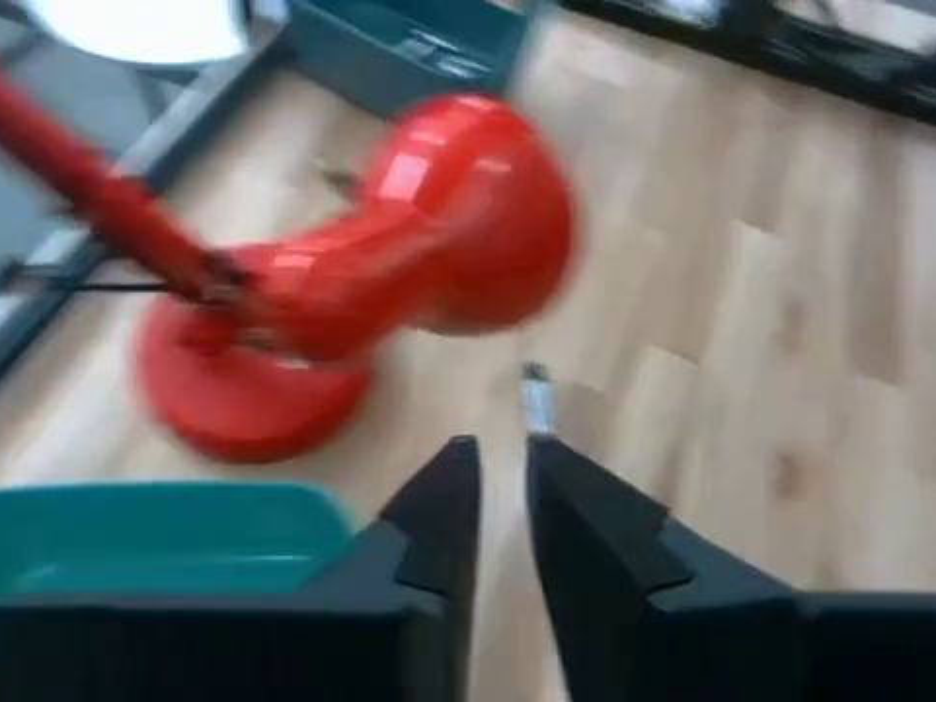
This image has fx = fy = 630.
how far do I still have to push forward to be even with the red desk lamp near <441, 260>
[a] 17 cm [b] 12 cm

a

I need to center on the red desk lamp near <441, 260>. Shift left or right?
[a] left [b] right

a

